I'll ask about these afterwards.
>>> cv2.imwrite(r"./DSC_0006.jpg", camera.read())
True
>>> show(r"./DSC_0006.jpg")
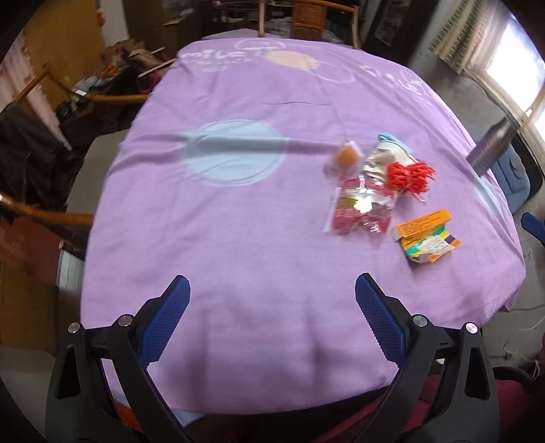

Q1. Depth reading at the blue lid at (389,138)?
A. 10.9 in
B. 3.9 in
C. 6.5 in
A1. A

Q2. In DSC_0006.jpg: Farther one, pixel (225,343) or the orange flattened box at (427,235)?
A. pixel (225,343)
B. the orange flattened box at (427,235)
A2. B

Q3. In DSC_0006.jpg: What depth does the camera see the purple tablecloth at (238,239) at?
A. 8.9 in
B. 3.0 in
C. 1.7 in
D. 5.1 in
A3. A

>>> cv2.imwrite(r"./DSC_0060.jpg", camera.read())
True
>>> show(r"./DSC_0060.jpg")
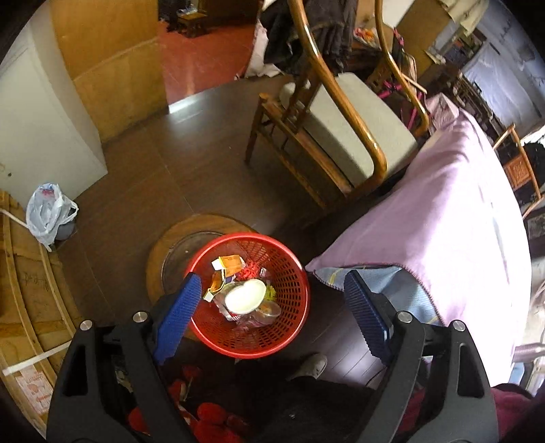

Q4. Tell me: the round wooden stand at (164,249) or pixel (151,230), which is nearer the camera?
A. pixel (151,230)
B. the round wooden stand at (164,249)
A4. B

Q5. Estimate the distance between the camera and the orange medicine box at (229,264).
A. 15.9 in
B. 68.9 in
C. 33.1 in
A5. A

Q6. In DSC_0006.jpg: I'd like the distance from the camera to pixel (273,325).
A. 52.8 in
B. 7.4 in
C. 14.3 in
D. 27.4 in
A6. B

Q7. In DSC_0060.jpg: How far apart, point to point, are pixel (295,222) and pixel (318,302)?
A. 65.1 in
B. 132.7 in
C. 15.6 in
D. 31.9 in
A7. C

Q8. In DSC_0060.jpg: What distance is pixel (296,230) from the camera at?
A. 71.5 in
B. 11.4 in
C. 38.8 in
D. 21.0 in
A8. C

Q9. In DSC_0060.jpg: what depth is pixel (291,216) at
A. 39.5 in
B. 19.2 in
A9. A

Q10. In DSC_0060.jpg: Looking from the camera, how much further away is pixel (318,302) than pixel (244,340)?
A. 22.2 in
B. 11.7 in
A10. A

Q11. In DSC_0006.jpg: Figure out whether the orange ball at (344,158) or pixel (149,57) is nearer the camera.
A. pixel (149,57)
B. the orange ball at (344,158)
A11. B

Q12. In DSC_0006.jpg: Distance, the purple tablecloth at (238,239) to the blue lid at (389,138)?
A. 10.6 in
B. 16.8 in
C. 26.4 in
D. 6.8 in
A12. A

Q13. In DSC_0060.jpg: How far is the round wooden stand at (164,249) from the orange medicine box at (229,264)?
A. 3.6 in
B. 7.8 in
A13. B

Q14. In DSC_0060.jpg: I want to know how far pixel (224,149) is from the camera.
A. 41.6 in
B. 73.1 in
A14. A

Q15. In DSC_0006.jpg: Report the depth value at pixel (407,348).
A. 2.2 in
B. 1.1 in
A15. A

